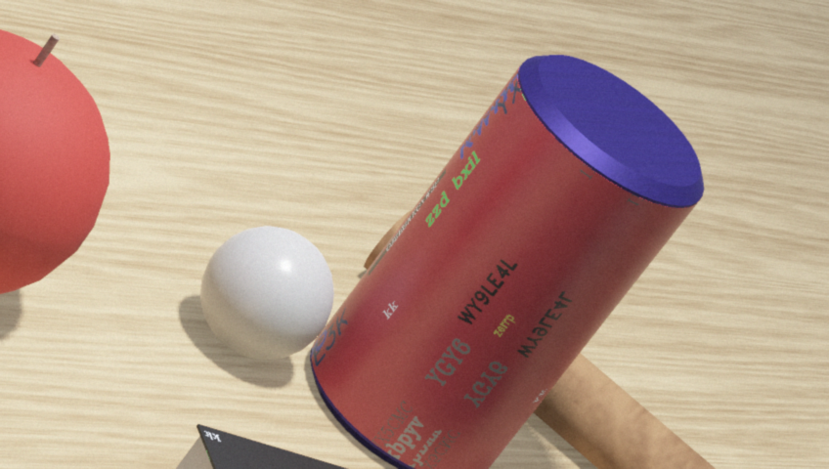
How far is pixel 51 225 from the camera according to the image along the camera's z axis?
3.403 feet

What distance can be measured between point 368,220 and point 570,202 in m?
0.18

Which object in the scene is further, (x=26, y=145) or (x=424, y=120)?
(x=424, y=120)

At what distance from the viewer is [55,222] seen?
1.04 m

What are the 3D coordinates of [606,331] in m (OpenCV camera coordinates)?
(0.066, 0.033, 1.306)

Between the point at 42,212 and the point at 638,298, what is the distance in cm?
36.0

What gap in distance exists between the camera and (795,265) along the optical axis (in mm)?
1452

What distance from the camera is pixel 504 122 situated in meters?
1.11

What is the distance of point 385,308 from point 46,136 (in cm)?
14.2

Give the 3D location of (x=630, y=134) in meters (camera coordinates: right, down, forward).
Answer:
(0.063, -0.029, 1.114)

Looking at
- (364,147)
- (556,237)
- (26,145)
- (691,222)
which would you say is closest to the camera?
(26,145)

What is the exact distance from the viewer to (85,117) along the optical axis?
104.7 centimetres

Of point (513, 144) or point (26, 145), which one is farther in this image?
point (513, 144)

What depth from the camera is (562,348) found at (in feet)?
3.69

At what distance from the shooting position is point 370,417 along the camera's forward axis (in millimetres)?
1134

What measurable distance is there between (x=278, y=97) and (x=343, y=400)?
0.621ft

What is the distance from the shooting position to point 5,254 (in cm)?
103.5
